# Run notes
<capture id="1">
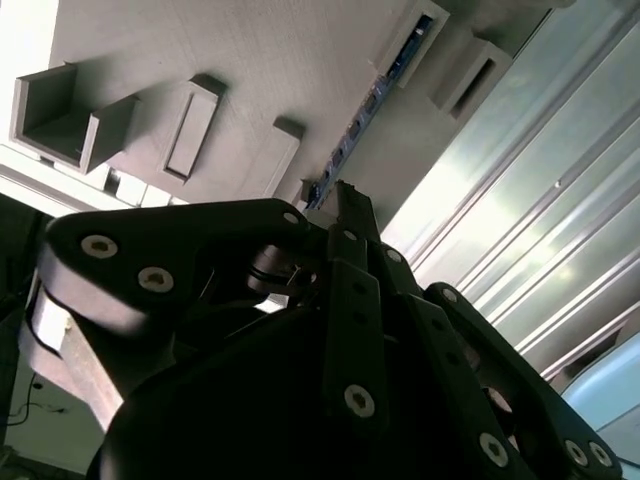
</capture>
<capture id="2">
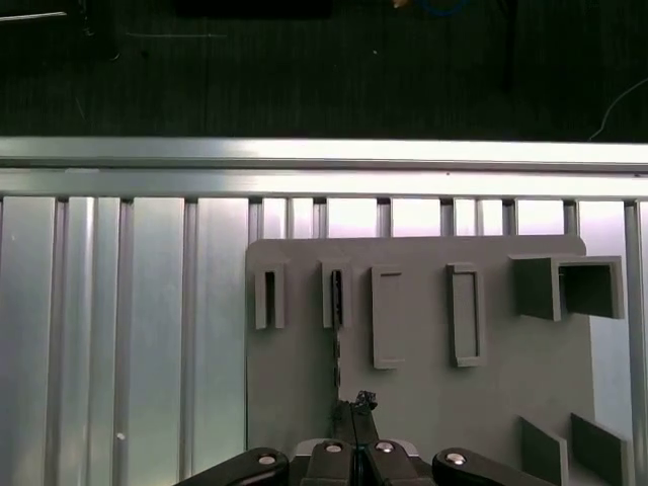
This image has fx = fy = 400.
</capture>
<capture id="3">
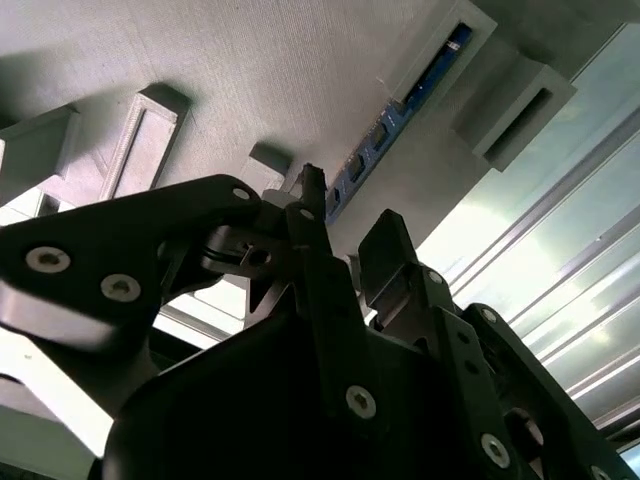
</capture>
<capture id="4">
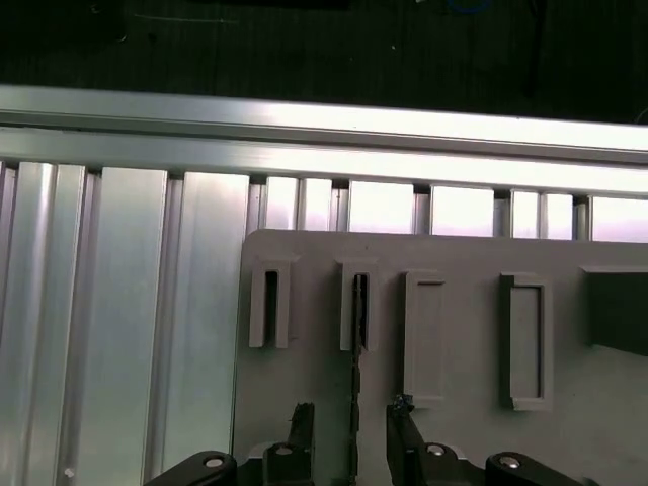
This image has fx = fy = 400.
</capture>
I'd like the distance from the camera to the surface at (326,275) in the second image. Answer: 22.1 centimeters
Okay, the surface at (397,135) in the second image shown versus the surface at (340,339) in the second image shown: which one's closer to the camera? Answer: the surface at (340,339) in the second image shown
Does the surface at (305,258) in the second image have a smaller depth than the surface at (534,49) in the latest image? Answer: yep
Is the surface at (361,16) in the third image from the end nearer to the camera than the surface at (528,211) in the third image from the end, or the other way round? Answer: the surface at (528,211) in the third image from the end
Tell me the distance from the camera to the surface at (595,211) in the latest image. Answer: 19.7 centimeters
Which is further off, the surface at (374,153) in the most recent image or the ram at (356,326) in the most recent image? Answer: the surface at (374,153) in the most recent image
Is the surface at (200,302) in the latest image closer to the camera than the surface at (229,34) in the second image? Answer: yep
